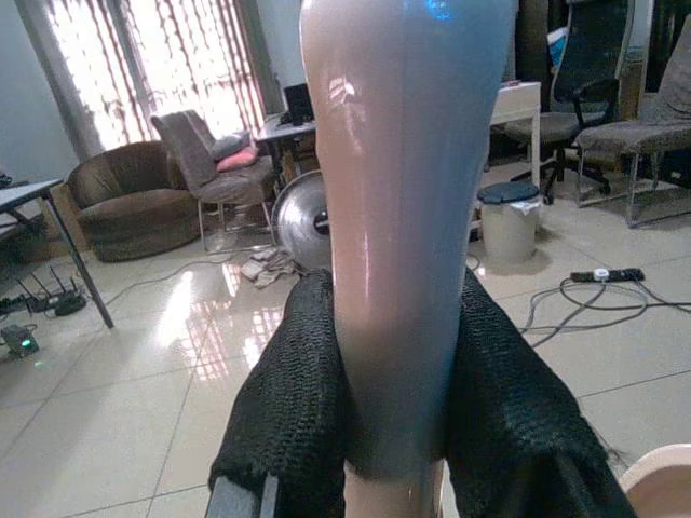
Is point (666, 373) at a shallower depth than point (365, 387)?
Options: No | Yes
No

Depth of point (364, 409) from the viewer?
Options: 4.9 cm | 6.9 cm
6.9 cm

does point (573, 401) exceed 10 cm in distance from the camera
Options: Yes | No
No

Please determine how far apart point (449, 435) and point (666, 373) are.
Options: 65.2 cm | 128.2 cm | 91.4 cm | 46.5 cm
128.2 cm

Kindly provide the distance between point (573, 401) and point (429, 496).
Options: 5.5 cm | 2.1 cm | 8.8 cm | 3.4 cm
3.4 cm

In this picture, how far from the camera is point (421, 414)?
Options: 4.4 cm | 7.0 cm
7.0 cm

